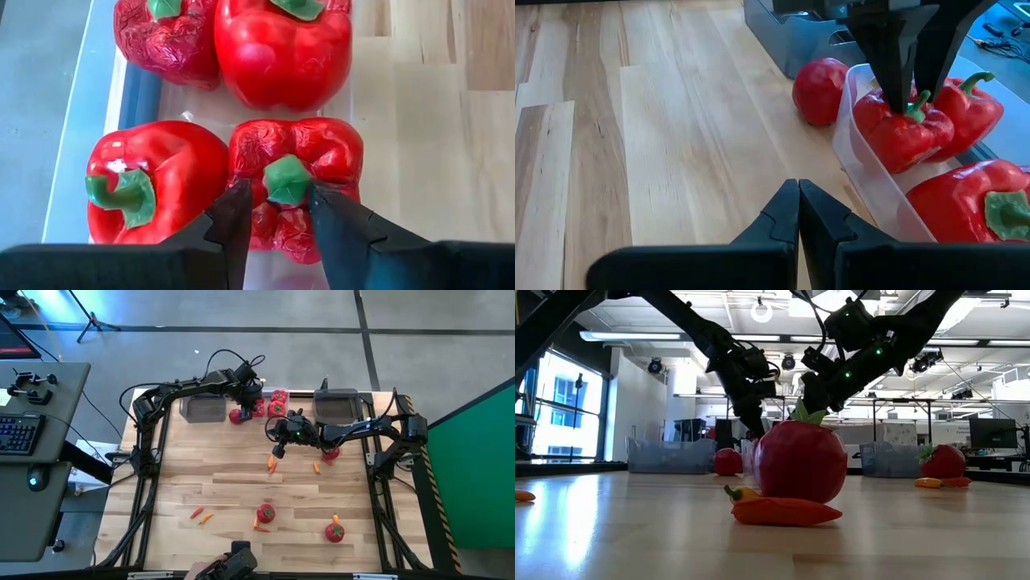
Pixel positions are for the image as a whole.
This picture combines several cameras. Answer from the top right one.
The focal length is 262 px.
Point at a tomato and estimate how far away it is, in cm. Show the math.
Pixel: (821, 91)
Edge pixels: (809, 124), (826, 58)
Span in pixels = √((826 - 809)² + (124 - 58)²) = 68 px
Real span ≈ 6.8 cm
Distance = focal length × real span / span in pixels = 262 × 6.8 / 68 = 26.2 cm
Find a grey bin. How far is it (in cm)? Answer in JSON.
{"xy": [791, 36], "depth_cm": 28.1}
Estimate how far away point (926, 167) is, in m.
0.26
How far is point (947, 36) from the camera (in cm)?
17.0
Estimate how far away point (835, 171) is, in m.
0.26
